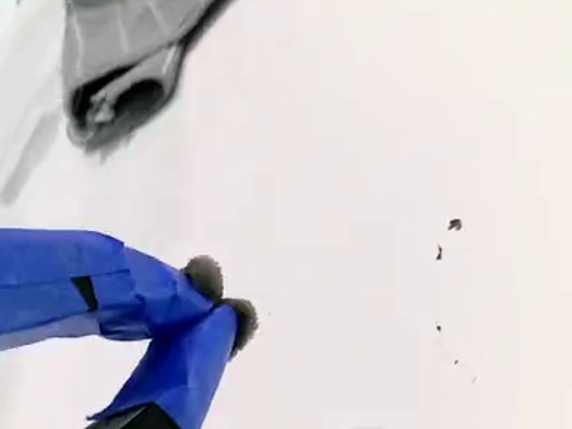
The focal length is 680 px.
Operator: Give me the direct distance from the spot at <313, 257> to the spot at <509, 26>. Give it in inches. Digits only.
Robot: 4
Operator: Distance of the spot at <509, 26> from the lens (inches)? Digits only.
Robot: 8
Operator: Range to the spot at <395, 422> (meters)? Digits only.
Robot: 0.17
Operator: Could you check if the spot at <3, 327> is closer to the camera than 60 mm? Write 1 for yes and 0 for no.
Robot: 0
